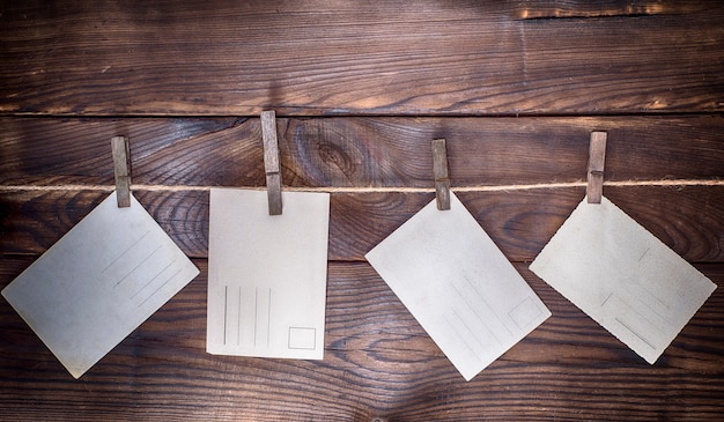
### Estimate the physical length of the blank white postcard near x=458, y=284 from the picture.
Approximately 13.8 centimetres.

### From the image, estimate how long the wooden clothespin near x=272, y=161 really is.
It comes to about 8.7 centimetres.

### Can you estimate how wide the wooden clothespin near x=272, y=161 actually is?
Probably around 1.3 centimetres.

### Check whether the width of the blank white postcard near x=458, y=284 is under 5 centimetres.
no

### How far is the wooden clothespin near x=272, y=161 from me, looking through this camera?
It's 73.2 centimetres away.

